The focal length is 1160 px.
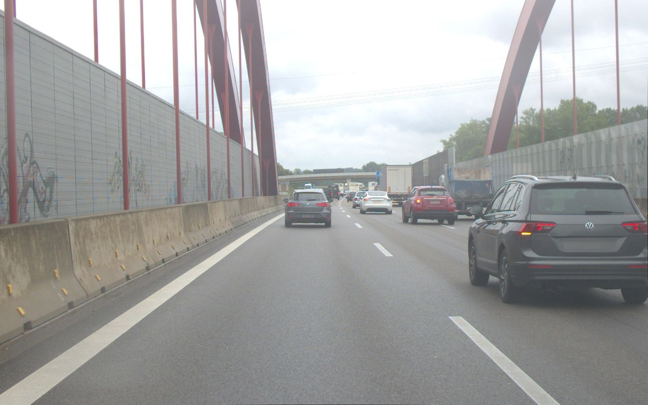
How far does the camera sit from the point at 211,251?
86.0 ft

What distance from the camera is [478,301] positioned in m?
15.3

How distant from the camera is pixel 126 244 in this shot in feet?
56.6

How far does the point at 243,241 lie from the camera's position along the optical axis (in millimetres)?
31089

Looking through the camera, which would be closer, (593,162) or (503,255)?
(503,255)

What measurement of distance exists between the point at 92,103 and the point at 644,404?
71.2 feet

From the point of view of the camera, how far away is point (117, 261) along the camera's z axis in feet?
53.7

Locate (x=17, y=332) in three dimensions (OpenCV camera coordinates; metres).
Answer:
(-2.76, 1.21, 10.50)

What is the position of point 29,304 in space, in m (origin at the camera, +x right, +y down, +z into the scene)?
(-2.87, 1.04, 11.36)

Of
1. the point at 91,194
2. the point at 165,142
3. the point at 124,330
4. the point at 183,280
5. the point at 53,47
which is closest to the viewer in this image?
the point at 124,330

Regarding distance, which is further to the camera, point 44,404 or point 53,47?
point 53,47

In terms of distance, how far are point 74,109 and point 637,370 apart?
1865 centimetres

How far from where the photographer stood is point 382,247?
1110 inches

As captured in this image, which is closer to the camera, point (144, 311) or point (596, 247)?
point (596, 247)

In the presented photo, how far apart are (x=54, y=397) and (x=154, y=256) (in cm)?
1123

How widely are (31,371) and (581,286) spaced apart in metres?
6.21

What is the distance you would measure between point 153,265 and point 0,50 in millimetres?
4986

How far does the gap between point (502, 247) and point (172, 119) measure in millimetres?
27835

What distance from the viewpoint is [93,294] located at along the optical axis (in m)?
14.0

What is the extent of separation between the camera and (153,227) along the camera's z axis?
65.5ft

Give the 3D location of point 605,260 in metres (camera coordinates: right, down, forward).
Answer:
(3.13, 0.68, 12.77)

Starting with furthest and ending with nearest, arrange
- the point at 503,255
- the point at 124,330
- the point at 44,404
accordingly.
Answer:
1. the point at 503,255
2. the point at 124,330
3. the point at 44,404

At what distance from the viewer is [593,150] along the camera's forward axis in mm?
58690
